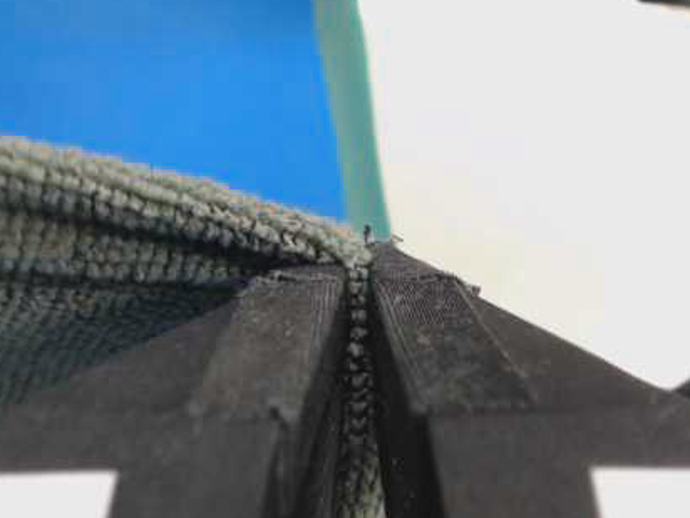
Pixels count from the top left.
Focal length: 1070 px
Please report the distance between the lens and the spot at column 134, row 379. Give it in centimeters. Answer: Its depth is about 9.2cm.
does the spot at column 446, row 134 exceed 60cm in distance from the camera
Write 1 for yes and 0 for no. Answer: 0
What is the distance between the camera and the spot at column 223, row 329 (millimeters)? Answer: It's 108mm away.
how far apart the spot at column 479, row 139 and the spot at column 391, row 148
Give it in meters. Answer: I'd say 0.047m.
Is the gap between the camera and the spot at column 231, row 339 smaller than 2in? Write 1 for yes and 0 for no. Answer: 0
